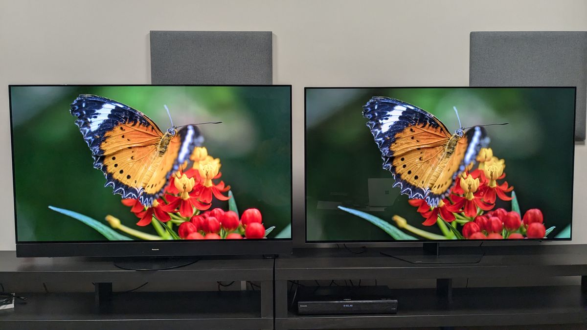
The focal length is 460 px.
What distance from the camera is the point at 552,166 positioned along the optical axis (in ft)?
7.34

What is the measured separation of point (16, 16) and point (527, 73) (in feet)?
9.06

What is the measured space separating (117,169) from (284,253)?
0.89 meters

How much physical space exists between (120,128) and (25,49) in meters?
0.83

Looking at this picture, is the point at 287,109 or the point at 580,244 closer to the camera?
the point at 287,109

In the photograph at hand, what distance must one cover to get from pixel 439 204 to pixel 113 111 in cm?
161

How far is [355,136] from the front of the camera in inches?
86.1

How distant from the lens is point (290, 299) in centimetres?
229

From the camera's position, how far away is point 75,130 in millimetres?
2137

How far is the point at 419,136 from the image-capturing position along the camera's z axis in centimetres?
219

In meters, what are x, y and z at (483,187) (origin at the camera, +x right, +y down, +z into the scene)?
(0.92, 0.11, 2.23)

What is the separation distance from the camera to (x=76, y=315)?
2.10 m

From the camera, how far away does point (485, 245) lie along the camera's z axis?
2.51 metres

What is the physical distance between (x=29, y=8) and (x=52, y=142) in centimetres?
83

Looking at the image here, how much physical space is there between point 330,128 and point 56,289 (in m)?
1.75

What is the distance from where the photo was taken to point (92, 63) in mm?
2461

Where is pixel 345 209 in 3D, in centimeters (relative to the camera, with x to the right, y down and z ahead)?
(25, 22, 222)

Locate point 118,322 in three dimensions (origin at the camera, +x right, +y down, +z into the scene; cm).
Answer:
(-79, 71, 205)

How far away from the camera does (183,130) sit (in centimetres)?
214
